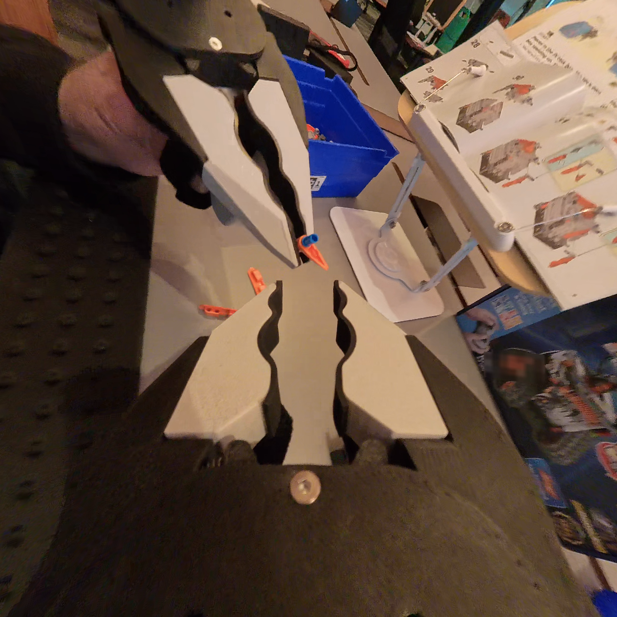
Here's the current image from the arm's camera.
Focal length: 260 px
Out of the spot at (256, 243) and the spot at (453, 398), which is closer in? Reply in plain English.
It looks like the spot at (453, 398) is nearer.
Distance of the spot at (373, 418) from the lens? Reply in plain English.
It's about 6.6 cm away.
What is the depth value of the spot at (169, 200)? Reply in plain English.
Depth: 31.6 cm.
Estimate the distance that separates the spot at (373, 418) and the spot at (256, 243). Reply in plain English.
It's about 31.1 cm.
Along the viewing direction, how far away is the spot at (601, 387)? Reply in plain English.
Maybe 28.6 cm.
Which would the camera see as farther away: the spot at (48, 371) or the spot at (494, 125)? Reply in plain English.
Farther: the spot at (494, 125)
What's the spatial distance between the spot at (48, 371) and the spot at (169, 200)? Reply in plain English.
About 22.2 cm.
